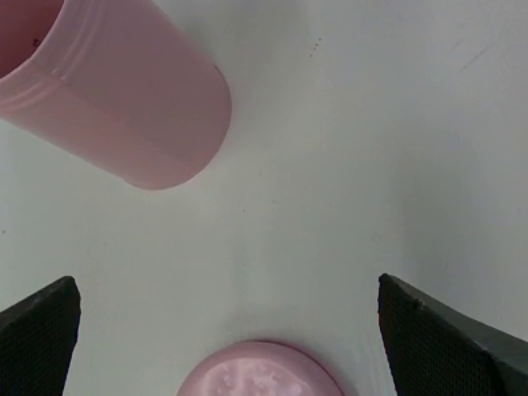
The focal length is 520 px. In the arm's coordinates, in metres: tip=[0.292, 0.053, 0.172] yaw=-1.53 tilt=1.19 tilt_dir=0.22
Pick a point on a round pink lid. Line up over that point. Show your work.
Round pink lid: at (254, 384)
Spot straight below the gripper: (349, 327)
Error right in the image: about -0.049 m
Error up in the image: about -0.029 m
Image right, in the arm's axes = (cos(yaw), sin(yaw)) = (cos(-1.53), sin(-1.53)) = (0.041, -0.999)
Image up, in the arm's axes = (-sin(yaw), cos(yaw)) = (0.999, 0.041)
Move = error right * image right + error up * image up = -0.049 * (0.041, -0.999) + (-0.029) * (0.999, 0.041) = (-0.031, 0.048) m
New position = tip + move = (0.292, 0.053) + (-0.031, 0.048) = (0.261, 0.101) m
Length of the move = sqrt((-0.031)^2 + 0.048^2) = 0.057 m
Already lined up (within 0.02 m)? 0.057 >= 0.02, so no
